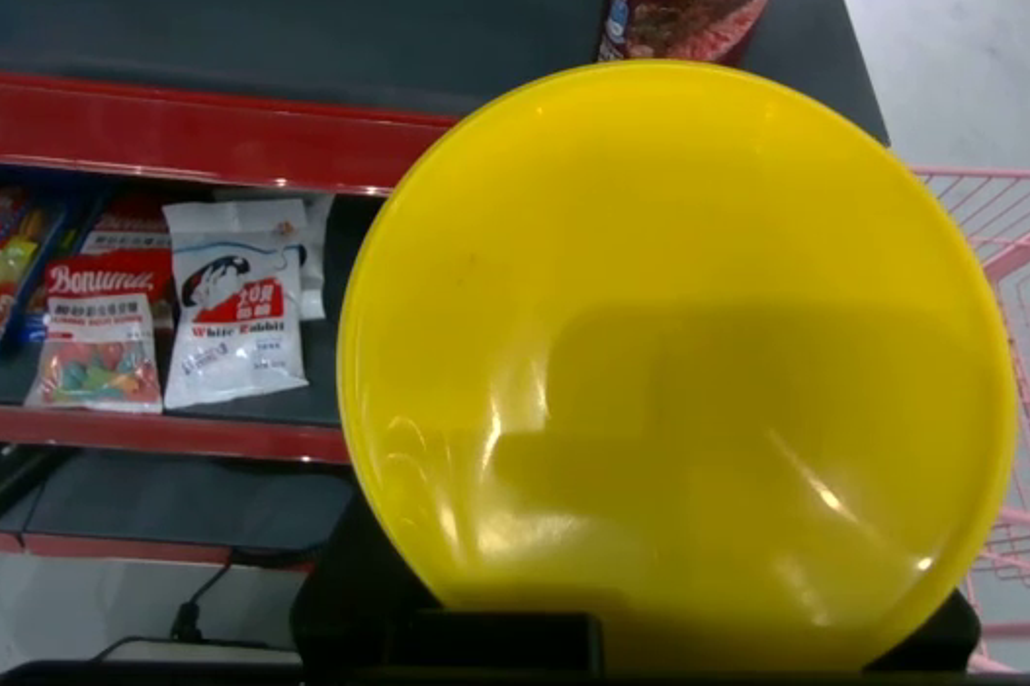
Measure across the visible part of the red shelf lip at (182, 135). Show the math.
Actual span ≈ 4.1 cm
Endpoints: (179, 178), (187, 90)
Span in pixels = √((187 - 179)² + (178 - 90)²) = 88 px
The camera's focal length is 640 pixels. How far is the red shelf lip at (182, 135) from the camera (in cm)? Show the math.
Distance = focal length × actual span / span in pixels = 640 × 4.1 / 88 = 29.8 cm
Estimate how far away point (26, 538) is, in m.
0.97
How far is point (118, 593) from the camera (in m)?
1.01
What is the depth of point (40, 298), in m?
0.67
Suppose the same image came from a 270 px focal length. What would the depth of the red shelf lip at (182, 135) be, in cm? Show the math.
Distance = focal length × actual span / span in pixels = 270 × 4.1 / 88 = 12.6 cm
